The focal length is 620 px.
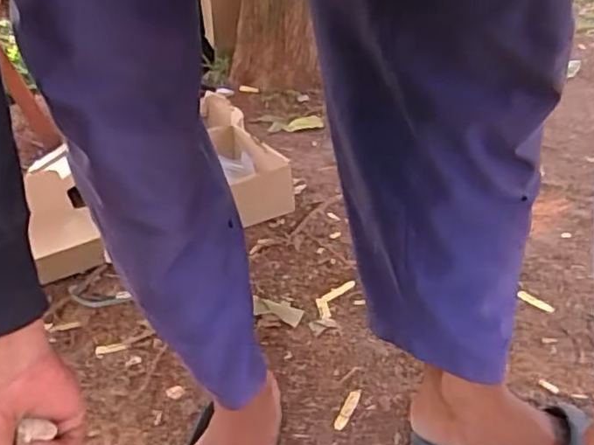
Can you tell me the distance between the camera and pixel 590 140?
1.250 m

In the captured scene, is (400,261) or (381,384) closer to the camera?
(400,261)

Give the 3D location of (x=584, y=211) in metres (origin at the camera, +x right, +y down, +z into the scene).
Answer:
(0.512, -0.018, 1.092)

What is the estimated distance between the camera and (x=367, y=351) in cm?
81.2

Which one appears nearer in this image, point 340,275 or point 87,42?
point 87,42

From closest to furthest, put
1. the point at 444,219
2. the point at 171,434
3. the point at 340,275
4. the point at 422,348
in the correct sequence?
1. the point at 444,219
2. the point at 422,348
3. the point at 171,434
4. the point at 340,275

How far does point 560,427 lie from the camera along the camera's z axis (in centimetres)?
58.0

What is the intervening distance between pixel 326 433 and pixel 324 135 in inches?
36.09

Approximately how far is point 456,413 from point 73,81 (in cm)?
45.6

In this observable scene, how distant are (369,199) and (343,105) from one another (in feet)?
0.295

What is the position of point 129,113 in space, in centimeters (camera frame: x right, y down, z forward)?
(-11.0, -7.1, 42.4)

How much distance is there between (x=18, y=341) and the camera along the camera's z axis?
369 millimetres

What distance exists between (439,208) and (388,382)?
32.0 cm

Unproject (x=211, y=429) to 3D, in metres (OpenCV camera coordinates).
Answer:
(-0.090, 0.220, 0.650)

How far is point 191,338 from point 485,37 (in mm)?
345

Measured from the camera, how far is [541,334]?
812 millimetres

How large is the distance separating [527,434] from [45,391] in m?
0.437

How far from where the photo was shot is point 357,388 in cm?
75.5

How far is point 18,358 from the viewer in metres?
0.368

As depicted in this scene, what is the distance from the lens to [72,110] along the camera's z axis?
40.4 centimetres

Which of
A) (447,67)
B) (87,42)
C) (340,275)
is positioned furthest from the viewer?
(340,275)

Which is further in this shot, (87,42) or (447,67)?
(447,67)

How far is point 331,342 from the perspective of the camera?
2.736ft
